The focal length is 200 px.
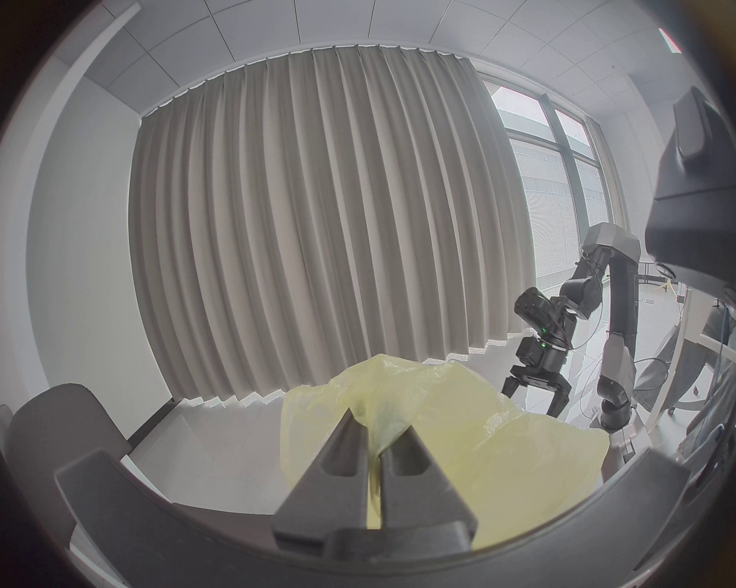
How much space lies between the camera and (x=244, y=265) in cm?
120.1

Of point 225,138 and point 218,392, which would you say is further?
point 218,392

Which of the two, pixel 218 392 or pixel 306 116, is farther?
pixel 218 392

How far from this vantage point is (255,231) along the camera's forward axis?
3.809 ft

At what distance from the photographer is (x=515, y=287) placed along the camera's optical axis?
136.4cm

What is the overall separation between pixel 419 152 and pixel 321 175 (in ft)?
2.25

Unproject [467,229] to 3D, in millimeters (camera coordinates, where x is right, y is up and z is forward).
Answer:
(688, 467, 1268)

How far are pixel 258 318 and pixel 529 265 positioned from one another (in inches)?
83.78

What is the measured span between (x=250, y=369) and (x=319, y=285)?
0.83 meters

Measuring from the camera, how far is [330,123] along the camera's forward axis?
3.485 ft

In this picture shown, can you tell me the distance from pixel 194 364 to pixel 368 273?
1.56 metres

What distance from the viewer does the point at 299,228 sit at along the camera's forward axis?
1.22 metres

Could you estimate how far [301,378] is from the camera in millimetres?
1394

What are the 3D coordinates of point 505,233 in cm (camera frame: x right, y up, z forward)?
(103.7, 48.0, 130.0)

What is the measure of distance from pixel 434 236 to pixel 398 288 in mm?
436

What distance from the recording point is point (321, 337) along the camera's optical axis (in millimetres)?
1374

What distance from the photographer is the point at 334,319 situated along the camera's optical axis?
4.277ft

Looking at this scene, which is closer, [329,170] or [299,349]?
[329,170]

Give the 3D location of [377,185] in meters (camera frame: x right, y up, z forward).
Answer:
(0.054, 0.726, 1.205)

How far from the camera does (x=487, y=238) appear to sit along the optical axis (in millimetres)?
1312

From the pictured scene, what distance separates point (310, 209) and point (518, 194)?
1.59 meters
